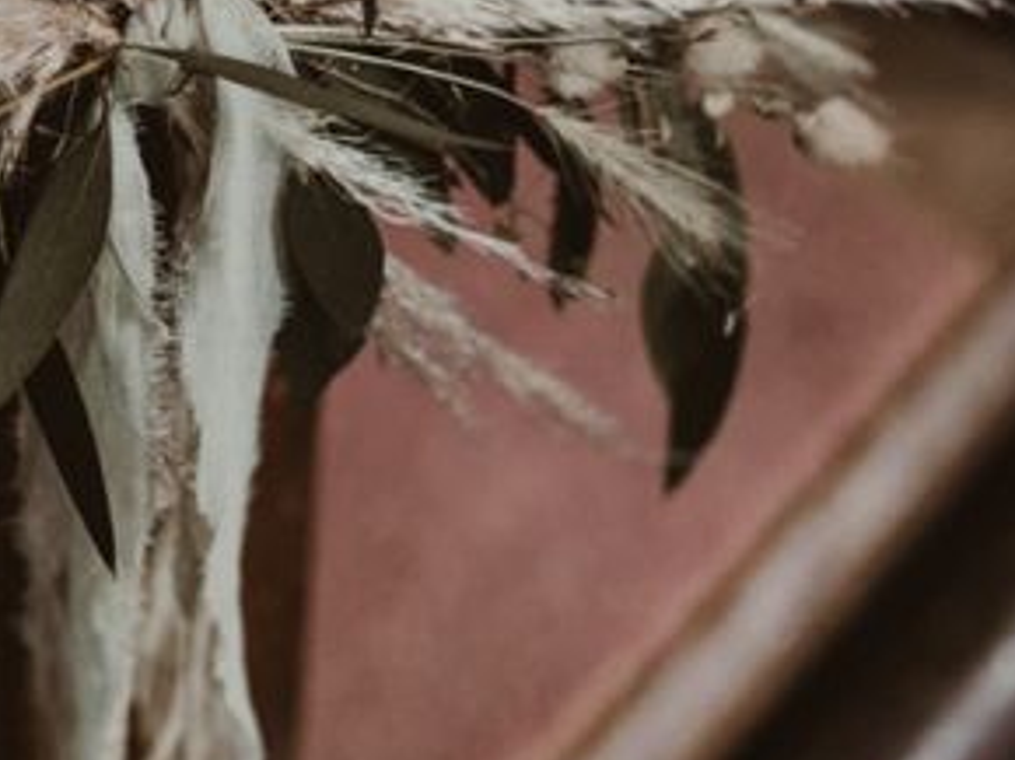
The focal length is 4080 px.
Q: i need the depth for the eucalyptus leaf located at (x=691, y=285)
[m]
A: 0.866 m
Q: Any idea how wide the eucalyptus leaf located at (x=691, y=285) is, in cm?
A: 2.3 cm
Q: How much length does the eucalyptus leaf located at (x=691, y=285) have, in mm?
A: 83 mm
